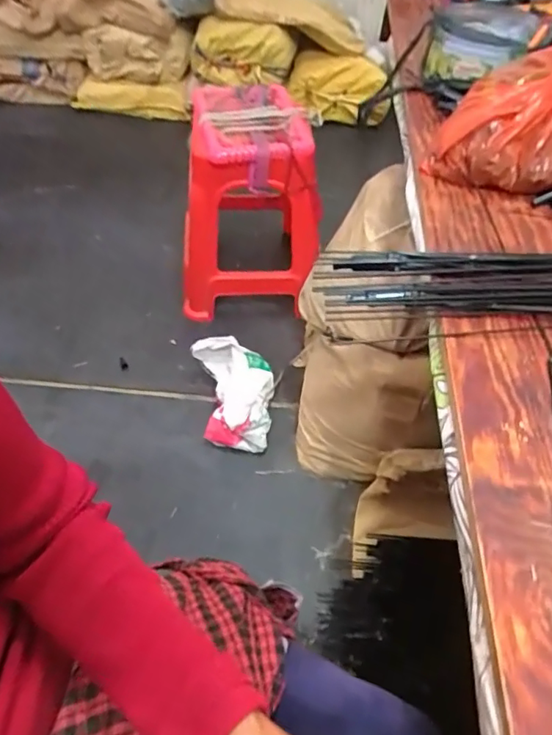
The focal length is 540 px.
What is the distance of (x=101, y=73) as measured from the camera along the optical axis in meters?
2.223

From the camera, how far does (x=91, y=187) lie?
6.482 feet

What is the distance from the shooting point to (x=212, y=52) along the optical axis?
7.122 feet

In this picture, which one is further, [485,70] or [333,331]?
[333,331]

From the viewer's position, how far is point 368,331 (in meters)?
1.025

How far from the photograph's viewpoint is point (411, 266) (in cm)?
57.9

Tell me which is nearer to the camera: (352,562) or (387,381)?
(387,381)

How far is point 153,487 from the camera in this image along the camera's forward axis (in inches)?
47.50

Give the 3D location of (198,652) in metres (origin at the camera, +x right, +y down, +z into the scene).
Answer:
(-0.047, 0.173, 0.327)

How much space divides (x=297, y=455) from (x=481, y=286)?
0.792 m

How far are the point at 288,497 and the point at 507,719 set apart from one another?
0.921m

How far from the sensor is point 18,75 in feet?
7.352

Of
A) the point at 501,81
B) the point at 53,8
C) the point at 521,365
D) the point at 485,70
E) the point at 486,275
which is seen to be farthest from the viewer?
the point at 53,8

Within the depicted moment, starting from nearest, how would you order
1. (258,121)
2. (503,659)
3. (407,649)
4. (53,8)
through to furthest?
1. (503,659)
2. (407,649)
3. (258,121)
4. (53,8)

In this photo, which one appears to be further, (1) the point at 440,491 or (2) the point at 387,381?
(1) the point at 440,491

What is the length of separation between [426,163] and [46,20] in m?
2.079

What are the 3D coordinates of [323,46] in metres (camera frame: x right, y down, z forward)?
(0.186, -1.259, 2.121)

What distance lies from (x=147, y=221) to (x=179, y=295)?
13.61 inches

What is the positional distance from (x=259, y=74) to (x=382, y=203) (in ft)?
4.768

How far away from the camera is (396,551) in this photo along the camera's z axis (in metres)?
1.118

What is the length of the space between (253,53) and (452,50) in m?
1.417

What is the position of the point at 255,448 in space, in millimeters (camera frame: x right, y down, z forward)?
(-49, 192, 1279)
